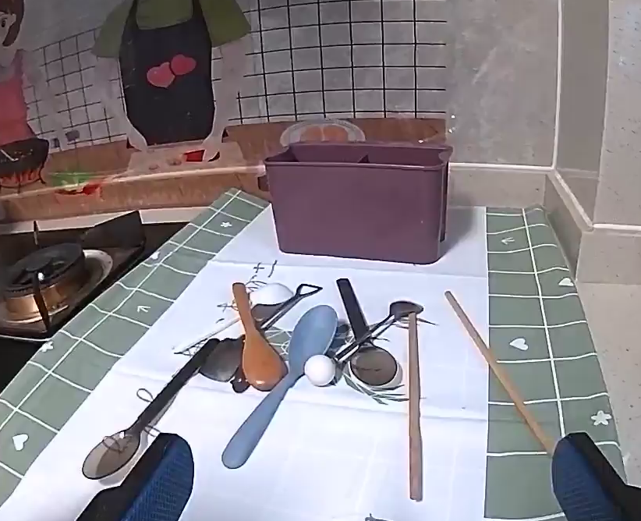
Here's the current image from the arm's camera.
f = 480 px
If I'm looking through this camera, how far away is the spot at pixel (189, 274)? 51.1 cm or so.
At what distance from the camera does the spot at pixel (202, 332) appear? Approximately 41.6 cm.
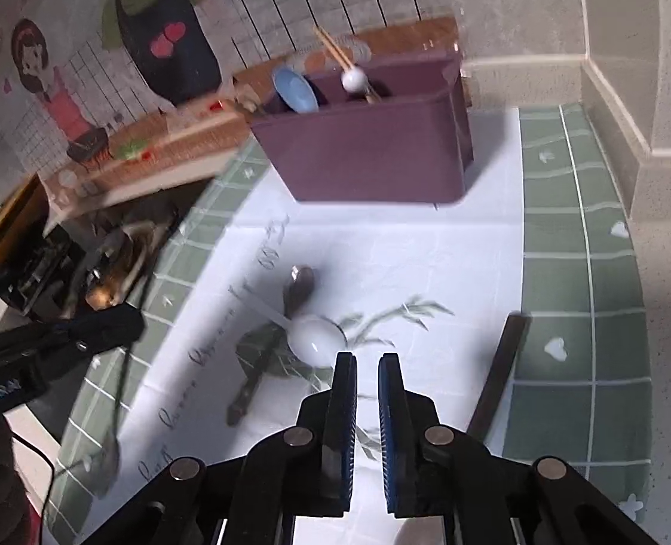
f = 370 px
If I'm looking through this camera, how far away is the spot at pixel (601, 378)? 16.0 cm or so.
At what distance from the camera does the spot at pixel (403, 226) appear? Approximately 30.2 cm.
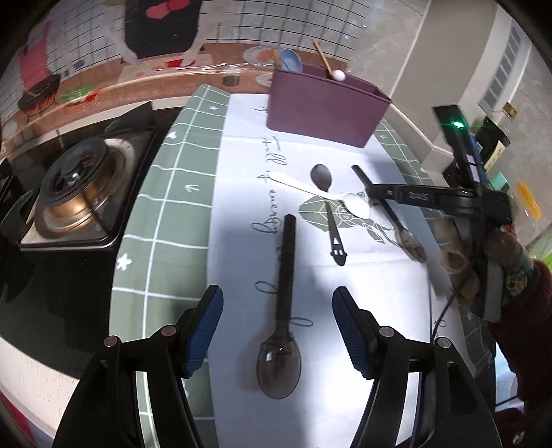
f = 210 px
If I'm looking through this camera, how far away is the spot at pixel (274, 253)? 19.4 cm or so.
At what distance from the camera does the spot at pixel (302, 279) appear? Approximately 18.4 cm.
